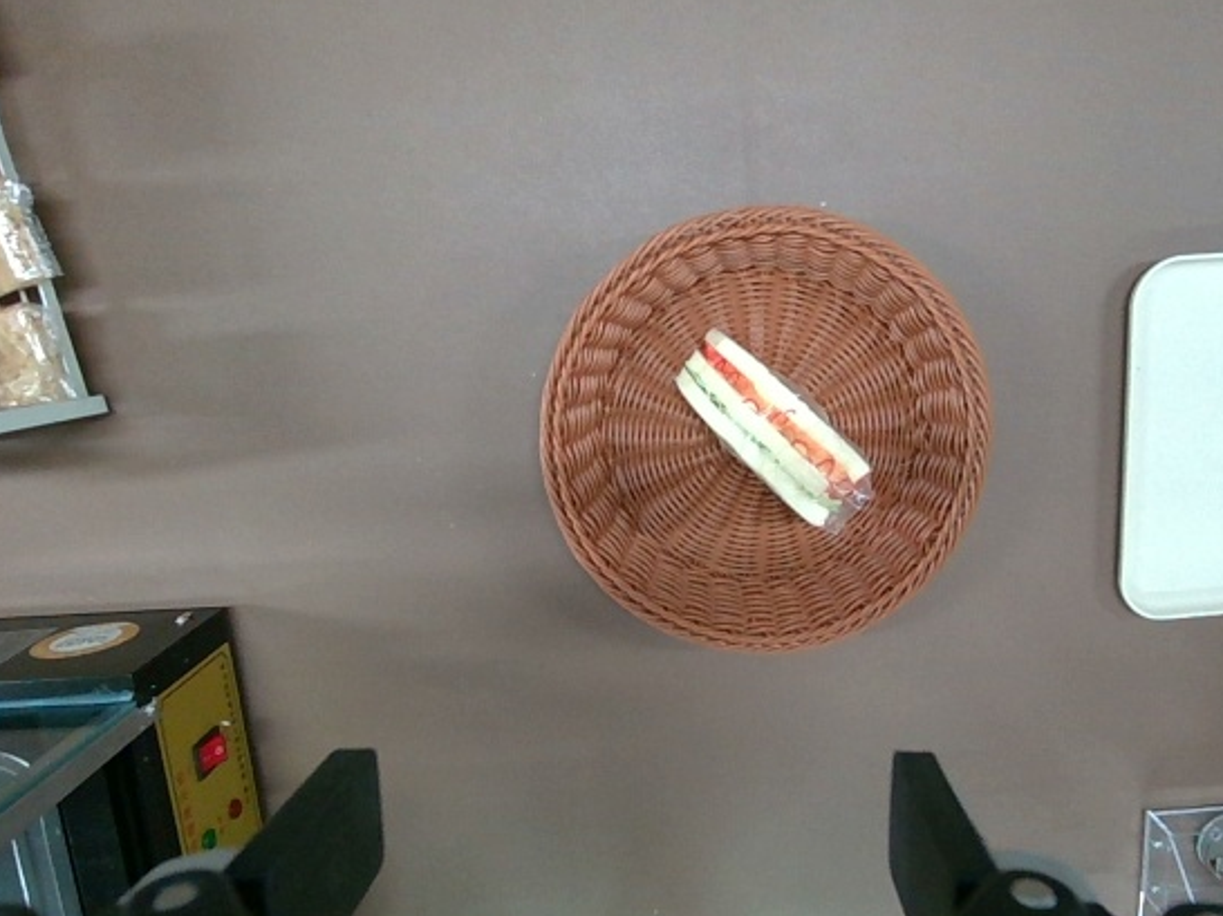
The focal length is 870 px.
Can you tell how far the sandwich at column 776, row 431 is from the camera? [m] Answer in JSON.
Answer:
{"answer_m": 0.522}
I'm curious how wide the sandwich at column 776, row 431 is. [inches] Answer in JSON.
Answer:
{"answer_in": 2.0}
